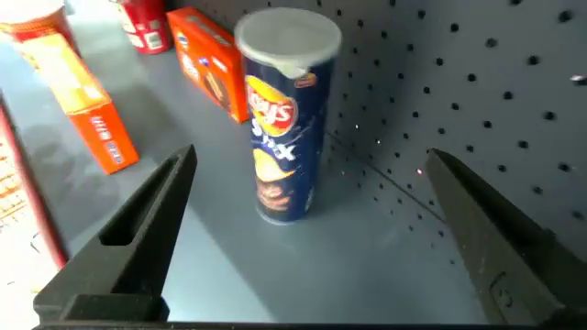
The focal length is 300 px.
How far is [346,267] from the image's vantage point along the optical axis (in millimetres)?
320

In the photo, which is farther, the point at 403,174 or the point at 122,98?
the point at 122,98

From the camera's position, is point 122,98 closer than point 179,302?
No

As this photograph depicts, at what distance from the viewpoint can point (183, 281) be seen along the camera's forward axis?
0.995 ft

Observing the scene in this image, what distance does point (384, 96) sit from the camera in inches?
10.67

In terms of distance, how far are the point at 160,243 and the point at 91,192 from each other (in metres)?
0.34

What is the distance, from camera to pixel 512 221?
83mm

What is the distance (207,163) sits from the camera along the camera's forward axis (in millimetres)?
403

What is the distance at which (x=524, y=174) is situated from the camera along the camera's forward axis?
22.0cm

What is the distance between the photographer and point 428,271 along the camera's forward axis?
31.9cm

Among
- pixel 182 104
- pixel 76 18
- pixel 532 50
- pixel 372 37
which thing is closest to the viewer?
pixel 532 50

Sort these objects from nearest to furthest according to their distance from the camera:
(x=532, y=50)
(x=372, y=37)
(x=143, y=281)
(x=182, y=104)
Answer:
(x=143, y=281) < (x=532, y=50) < (x=372, y=37) < (x=182, y=104)

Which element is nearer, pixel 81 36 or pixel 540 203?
pixel 540 203

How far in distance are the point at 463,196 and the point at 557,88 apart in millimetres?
145

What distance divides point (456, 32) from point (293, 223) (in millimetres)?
239

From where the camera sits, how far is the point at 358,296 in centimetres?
30.2

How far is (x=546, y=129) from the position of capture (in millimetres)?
195

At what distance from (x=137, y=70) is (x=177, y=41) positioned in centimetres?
10.3

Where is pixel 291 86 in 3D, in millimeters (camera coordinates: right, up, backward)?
(0, 50, -197)

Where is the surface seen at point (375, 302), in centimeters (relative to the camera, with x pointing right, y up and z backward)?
(8.3, -13.8, -29.9)

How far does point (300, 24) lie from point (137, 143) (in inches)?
12.12

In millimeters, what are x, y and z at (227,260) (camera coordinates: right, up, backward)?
(-67, -102, -319)

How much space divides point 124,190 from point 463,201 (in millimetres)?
378
